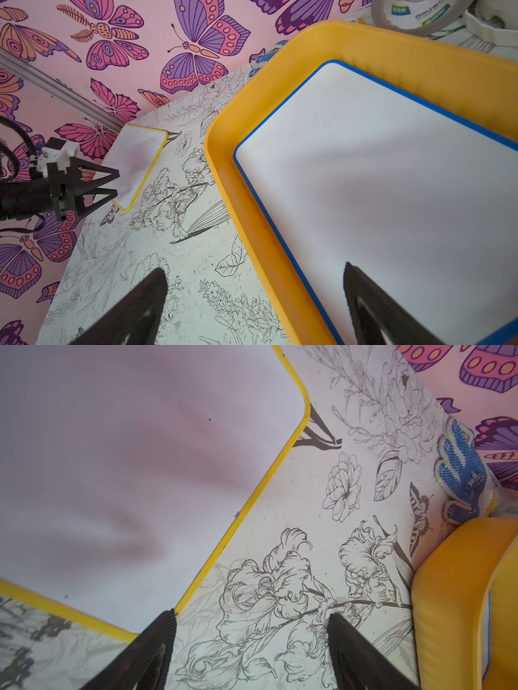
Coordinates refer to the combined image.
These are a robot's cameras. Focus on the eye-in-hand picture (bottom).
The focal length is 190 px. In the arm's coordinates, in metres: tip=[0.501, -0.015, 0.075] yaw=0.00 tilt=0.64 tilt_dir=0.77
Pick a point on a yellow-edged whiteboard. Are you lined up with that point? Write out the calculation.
Yellow-edged whiteboard: at (136, 464)
Spot straight below the gripper: (217, 583)
Error right in the picture ≈ -0.050 m
Error up in the picture ≈ 0.077 m
Picture right, in the arm's axes = (cos(yaw), sin(yaw)) = (cos(0.00), sin(0.00)) = (1.000, 0.000)
Picture up, in the arm's axes = (-sin(yaw), cos(yaw)) = (0.000, 1.000)
Move = error right × picture right + error up × picture up = -0.050 × (1.000, 0.000) + 0.077 × (0.000, 1.000) = (-0.050, 0.077) m
Goal = tip + move = (0.501, -0.015) + (-0.050, 0.077) = (0.451, 0.062) m
Length of the move = √((-0.050)² + 0.077²) = 0.092 m
Lined up (within 0.02 m)? 0.092 ≥ 0.02, so no
